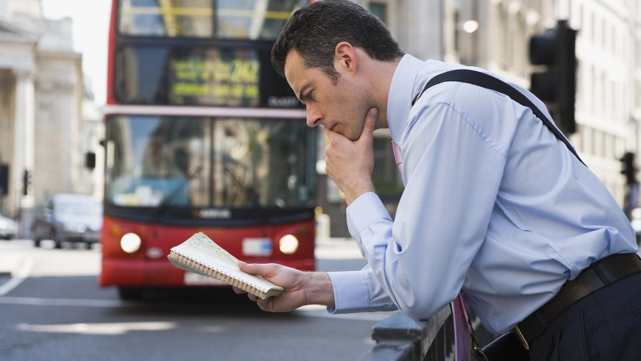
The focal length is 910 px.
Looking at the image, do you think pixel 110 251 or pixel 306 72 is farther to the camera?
pixel 110 251

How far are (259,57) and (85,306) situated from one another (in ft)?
13.0

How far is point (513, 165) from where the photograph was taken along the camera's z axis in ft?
5.84

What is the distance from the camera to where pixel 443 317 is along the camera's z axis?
2.97 meters

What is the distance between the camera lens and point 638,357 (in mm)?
1657

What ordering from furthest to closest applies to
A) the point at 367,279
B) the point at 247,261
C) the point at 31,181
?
the point at 31,181, the point at 247,261, the point at 367,279

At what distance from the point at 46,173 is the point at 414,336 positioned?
221ft

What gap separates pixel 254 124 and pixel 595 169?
4461 centimetres

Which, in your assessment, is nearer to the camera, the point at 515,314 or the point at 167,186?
the point at 515,314

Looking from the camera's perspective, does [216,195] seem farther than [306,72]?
Yes

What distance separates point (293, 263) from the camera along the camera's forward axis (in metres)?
10.1

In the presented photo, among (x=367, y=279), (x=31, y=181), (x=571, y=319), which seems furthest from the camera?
(x=31, y=181)

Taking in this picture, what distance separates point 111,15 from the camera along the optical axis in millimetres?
9969

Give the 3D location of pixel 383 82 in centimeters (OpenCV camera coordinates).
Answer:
(14, -22, 202)

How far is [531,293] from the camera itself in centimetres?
176

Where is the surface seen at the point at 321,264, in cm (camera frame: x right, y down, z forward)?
(2, 171, 1855)

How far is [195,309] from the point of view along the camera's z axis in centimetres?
1116

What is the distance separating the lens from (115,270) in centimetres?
983

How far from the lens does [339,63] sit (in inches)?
78.4

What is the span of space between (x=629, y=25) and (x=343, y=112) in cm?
6239

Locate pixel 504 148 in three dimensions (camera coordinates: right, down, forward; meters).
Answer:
(0.35, -0.06, 1.74)

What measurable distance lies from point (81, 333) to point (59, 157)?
60.6 m

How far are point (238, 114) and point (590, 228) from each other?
27.5 ft
